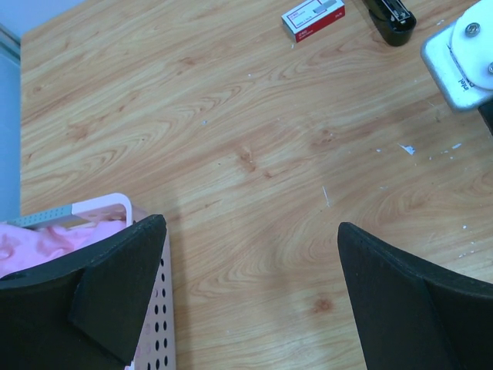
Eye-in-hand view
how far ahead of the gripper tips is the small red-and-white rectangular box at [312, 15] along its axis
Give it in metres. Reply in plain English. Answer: Measured along the approach axis, the fingertips are short of the small red-and-white rectangular box at [312, 15] by 0.315 metres.
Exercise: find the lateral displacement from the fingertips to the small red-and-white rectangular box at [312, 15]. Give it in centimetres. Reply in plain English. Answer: For the fingers to line up with the small red-and-white rectangular box at [312, 15], the hand should shift 6.8 centimetres to the right.
